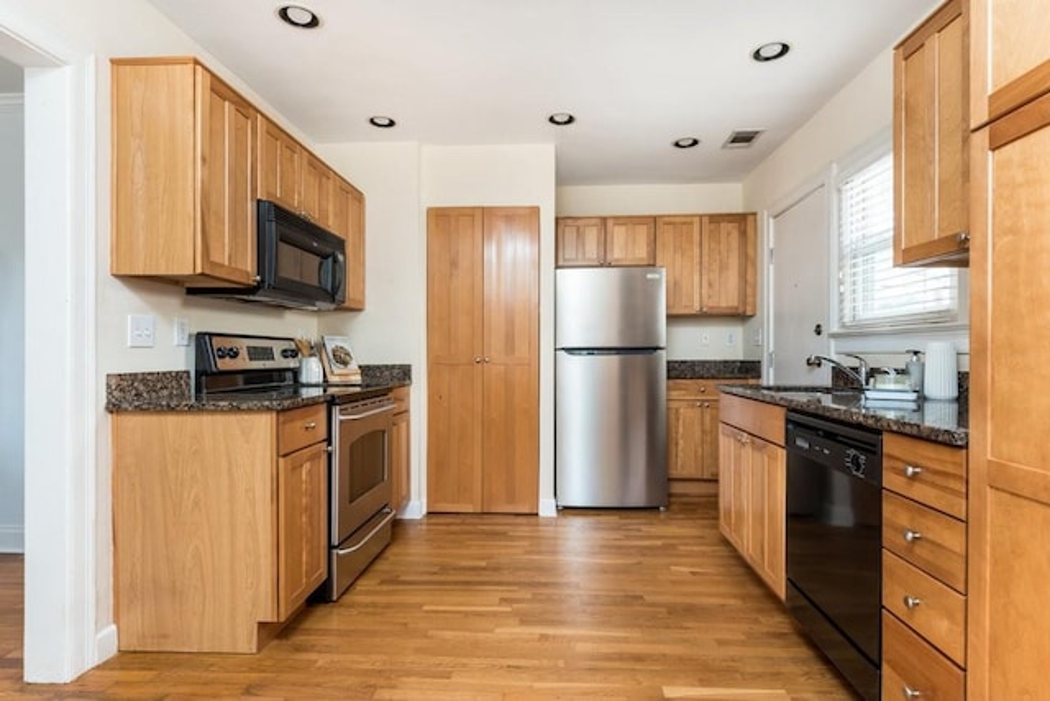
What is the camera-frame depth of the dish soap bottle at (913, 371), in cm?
200.2
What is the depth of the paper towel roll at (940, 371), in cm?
185.7
